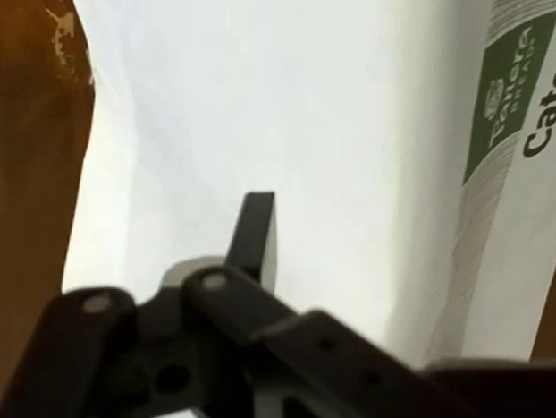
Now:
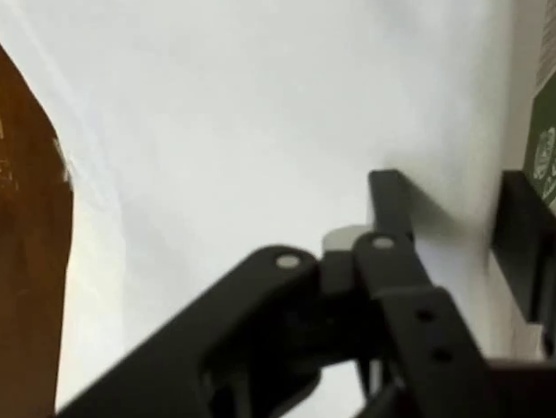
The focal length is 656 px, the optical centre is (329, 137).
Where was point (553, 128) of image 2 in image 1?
[502, 80]
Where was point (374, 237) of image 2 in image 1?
on the gripper
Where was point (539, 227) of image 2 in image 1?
on the gripper
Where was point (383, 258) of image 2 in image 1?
on the gripper
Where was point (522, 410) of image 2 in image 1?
on the gripper
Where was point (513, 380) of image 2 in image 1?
on the gripper
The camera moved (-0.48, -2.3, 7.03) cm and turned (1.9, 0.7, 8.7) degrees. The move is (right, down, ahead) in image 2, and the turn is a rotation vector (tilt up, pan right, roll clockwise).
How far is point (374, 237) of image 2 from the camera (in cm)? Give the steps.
Match in image 1: it moves with the camera, so can't triangulate
Depth ≈ 12.9 cm
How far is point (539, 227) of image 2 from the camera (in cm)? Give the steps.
Match in image 1: it moves with the camera, so can't triangulate
Depth ≈ 13.9 cm
